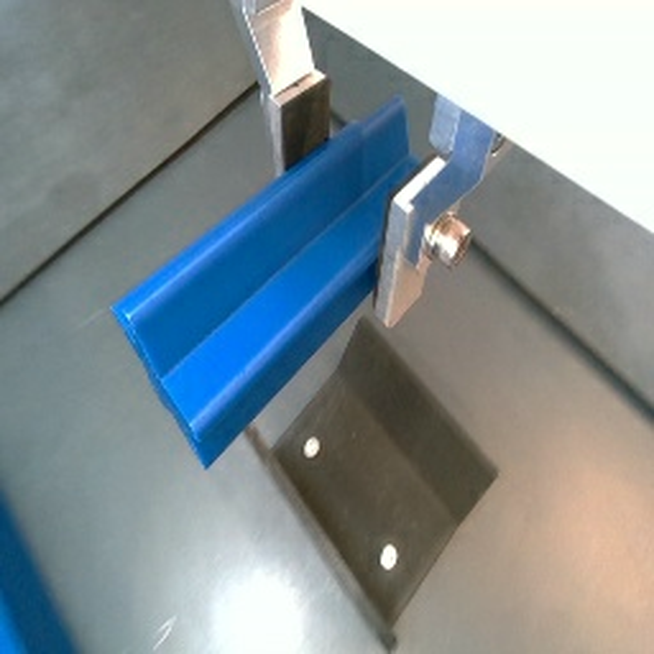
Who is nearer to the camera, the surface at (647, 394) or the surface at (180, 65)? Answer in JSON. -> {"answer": "surface at (647, 394)"}
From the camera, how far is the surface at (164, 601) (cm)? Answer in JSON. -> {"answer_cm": 26.9}
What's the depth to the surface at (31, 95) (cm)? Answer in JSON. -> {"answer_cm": 34.7}
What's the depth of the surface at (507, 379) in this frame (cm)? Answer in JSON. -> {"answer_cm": 30.8}
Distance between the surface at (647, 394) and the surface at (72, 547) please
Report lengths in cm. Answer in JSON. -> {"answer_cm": 42.5}
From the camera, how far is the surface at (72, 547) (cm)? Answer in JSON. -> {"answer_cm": 28.5}
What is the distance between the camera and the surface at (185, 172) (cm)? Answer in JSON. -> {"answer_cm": 40.7}
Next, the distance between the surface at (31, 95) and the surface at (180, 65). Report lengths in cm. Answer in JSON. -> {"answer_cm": 13.1}
